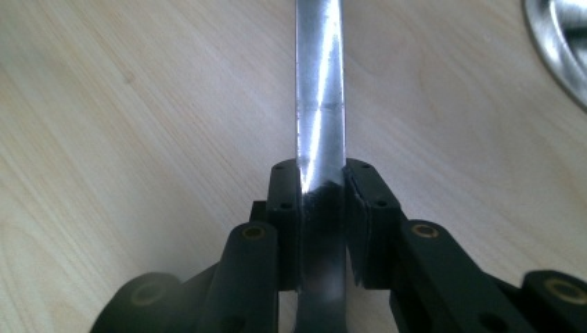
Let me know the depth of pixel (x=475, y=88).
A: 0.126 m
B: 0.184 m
A
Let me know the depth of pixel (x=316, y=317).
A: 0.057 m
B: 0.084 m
B
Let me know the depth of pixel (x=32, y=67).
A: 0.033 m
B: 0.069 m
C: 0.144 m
C
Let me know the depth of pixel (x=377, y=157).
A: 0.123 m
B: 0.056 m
A
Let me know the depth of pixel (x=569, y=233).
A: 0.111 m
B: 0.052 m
A
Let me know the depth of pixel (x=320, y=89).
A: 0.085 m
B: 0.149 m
A
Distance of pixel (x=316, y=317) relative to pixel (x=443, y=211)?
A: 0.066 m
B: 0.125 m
A
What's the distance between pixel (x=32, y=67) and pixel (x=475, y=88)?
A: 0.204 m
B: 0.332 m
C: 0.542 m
A
